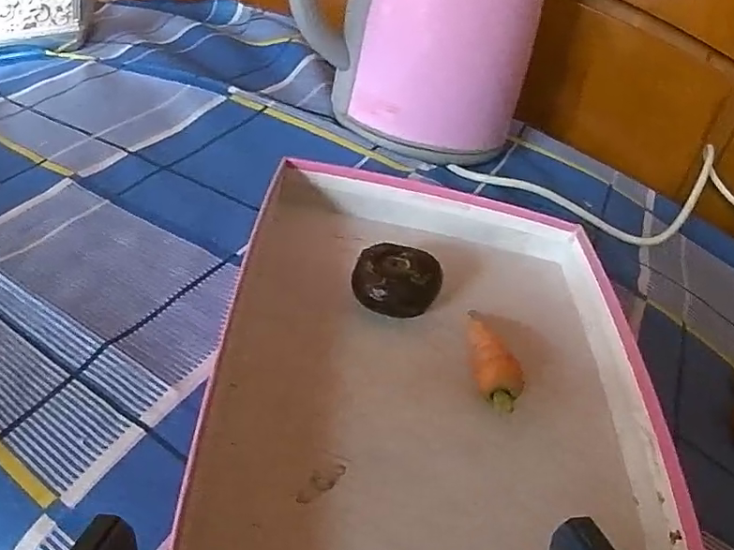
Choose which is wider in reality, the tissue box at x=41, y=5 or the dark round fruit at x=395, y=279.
tissue box
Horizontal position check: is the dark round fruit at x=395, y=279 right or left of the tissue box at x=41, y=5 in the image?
right
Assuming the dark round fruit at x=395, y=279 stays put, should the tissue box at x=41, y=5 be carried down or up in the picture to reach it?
down
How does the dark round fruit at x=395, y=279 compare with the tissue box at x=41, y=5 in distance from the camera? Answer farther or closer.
closer
